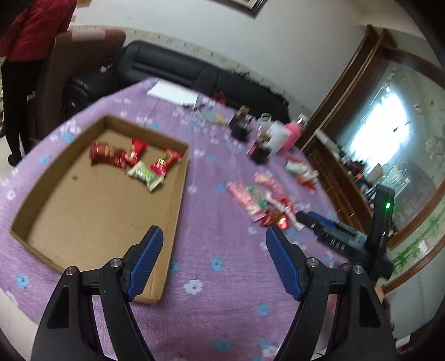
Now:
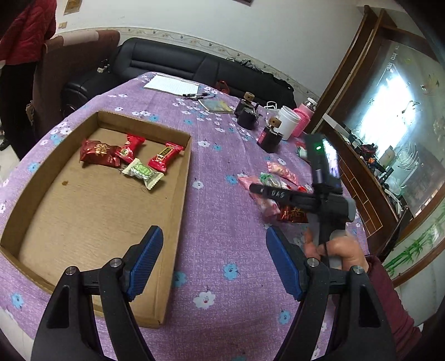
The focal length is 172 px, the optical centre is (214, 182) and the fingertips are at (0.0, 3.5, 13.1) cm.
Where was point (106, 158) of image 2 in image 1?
[113, 159]
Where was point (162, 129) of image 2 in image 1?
[163, 137]
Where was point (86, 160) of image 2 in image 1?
[94, 160]
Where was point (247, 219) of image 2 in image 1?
[233, 222]
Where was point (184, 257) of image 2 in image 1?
[178, 249]
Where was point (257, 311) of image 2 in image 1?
[238, 301]
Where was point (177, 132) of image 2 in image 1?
[176, 141]
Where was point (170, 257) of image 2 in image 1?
[167, 249]
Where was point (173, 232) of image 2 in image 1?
[170, 228]
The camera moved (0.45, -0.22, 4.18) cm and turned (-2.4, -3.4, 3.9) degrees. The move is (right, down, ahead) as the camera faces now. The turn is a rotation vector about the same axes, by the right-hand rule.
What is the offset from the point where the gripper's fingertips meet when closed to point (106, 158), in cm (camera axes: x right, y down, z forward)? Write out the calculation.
In image 1: (113, 159)
Lens distortion: too large to triangulate
Estimated depth ≈ 22.0 cm
Right of the camera ≈ -16.2 cm
Down from the camera ≈ -3.6 cm
From the fingertips = (right, down, depth) − fingertips = (-16.2, -3.6, 22.0) − (0.0, 3.5, 13.1) = (-16.2, -7.1, 8.9) cm
Between the fingers? no
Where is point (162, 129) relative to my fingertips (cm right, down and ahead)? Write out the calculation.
In image 1: (163, 137)
Lens distortion: small
Without the rotation = (163, 137) rotated by (2.4, 3.4, -3.9) degrees = (170, 133)
Disparity in x = 170 − 162 = 8 px, too small to triangulate
Estimated depth ≈ 29.2 cm
Right of the camera ≈ -9.3 cm
Down from the camera ≈ -9.6 cm
From the fingertips = (right, down, depth) − fingertips = (-9.3, -9.6, 29.2) − (0.0, 3.5, 13.1) = (-9.3, -13.1, 16.1) cm
Between the fingers? no
